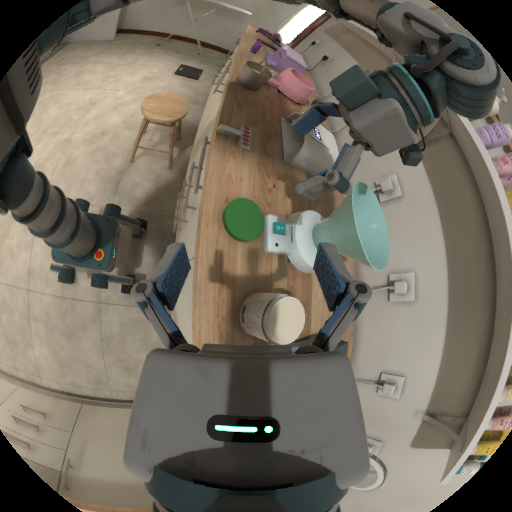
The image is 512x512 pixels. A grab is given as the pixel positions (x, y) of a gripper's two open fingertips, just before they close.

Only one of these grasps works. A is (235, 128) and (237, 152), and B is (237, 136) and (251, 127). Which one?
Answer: A

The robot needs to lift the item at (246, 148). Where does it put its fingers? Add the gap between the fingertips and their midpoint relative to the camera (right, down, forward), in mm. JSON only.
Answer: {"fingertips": [[232, 125], [256, 137]], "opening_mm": 69, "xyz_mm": [-28, -314, 397]}

